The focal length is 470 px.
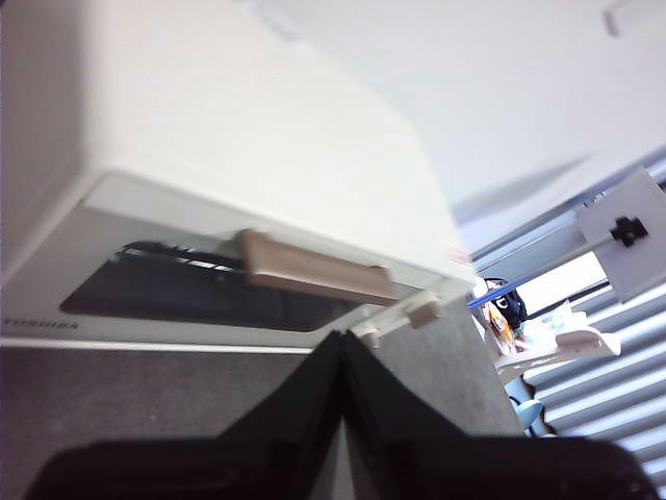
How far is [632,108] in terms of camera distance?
1.075 metres

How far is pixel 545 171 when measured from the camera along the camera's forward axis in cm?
124.5

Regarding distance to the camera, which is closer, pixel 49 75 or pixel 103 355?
pixel 49 75

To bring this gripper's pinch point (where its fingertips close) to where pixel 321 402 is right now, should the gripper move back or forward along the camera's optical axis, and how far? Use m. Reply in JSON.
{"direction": "back", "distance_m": 0.033}

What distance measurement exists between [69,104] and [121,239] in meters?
0.060

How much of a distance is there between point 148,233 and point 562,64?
2.772ft

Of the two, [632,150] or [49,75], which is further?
[632,150]

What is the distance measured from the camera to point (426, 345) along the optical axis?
749mm

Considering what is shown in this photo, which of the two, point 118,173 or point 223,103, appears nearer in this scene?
point 118,173

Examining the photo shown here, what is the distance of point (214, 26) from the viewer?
281 millimetres

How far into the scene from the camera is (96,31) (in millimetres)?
199

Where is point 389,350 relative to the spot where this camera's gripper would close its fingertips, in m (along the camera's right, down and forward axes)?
(0.067, 0.109, 0.535)

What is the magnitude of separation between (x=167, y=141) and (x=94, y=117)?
29mm

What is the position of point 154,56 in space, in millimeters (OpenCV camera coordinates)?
(-87, -91, 222)

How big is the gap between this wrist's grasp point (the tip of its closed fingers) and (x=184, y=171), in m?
0.120

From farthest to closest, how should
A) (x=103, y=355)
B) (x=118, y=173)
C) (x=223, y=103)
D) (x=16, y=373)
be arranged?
(x=103, y=355) → (x=16, y=373) → (x=223, y=103) → (x=118, y=173)

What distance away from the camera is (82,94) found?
18.4cm

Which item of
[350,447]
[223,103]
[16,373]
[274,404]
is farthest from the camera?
[16,373]

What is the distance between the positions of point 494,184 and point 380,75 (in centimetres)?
61.2

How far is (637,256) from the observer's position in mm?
1103

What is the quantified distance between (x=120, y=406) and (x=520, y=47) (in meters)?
0.752

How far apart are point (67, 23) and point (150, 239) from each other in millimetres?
102

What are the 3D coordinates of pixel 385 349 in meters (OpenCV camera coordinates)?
(0.061, 0.136, 0.650)

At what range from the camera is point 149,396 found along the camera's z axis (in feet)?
1.187

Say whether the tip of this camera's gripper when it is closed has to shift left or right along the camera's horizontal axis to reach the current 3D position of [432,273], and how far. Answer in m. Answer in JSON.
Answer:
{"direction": "right", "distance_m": 0.071}

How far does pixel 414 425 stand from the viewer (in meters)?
0.081

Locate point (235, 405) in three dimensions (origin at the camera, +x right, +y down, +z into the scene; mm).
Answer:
(-93, 136, 417)
